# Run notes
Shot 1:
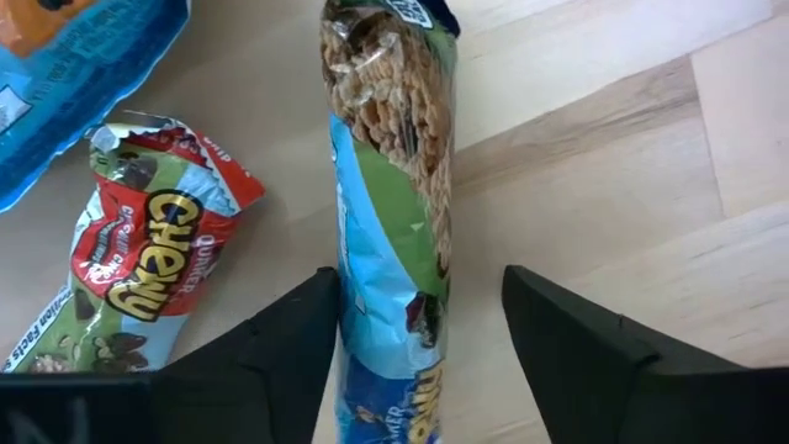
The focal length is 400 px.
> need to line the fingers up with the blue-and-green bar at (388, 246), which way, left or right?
left
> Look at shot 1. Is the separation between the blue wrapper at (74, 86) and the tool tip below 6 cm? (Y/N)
N
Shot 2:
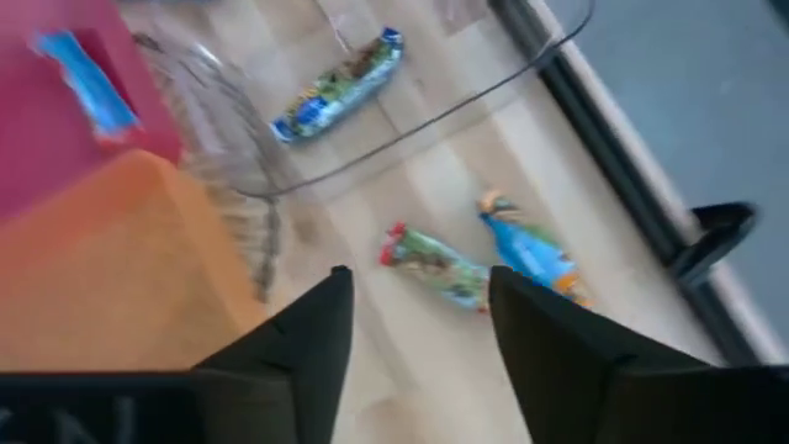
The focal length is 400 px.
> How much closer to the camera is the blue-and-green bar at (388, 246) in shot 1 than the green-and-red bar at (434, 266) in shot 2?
23.4 cm
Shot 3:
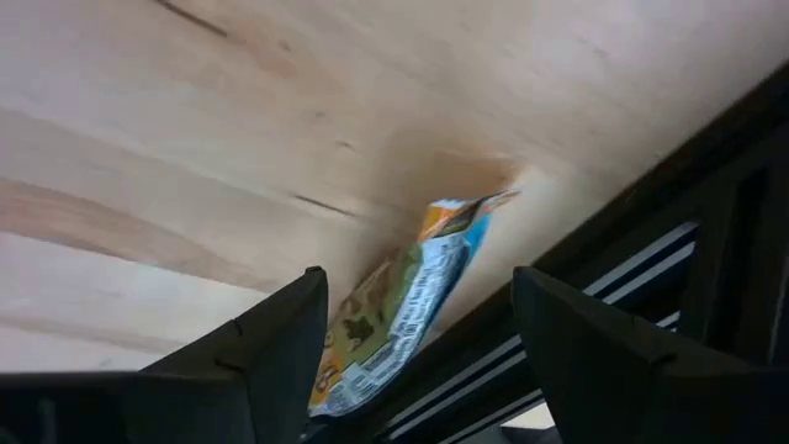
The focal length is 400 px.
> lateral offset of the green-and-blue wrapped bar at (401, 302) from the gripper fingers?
left by 0.8 cm
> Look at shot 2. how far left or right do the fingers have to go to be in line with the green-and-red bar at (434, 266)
right by 2.2 cm
